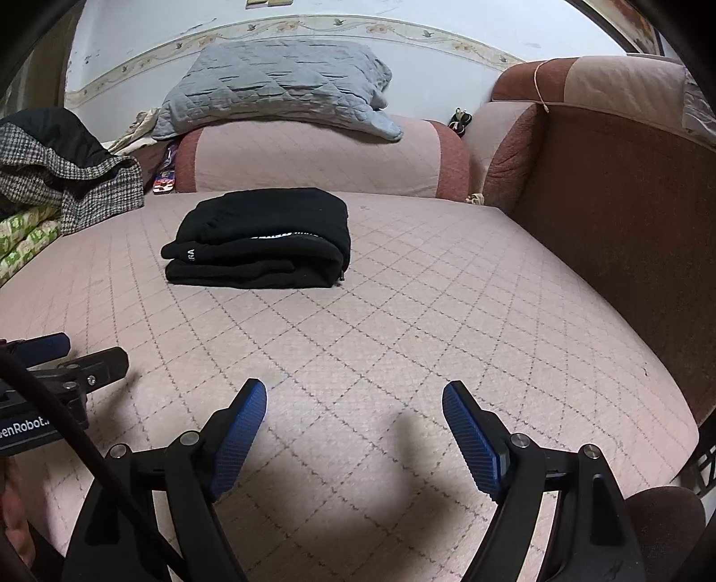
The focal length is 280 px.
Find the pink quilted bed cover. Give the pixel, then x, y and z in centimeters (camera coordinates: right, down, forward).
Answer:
[402, 313], at (4.2, 0.5, 23.6)

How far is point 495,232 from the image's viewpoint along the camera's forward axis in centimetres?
46.5

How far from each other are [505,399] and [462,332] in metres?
0.072

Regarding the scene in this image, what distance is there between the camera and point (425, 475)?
12.2 cm

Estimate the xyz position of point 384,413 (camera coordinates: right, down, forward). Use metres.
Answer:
(0.018, 0.062, 0.153)

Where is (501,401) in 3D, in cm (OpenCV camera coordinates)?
(9.9, 6.2, 15.7)

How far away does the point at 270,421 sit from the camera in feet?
0.468

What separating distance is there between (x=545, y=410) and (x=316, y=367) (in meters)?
0.165

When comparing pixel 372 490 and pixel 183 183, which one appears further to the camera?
pixel 183 183

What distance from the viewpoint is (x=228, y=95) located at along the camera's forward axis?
1.564 ft

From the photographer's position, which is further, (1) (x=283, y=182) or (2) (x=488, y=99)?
(2) (x=488, y=99)

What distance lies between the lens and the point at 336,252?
0.241m

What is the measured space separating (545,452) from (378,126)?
26.10 inches

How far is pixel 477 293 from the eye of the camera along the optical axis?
0.898 ft

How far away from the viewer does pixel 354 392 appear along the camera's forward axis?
165mm

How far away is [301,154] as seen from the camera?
573mm

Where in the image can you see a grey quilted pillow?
(278, 85)

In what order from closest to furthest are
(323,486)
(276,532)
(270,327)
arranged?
(276,532) < (323,486) < (270,327)

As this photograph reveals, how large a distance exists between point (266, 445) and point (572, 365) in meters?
0.249
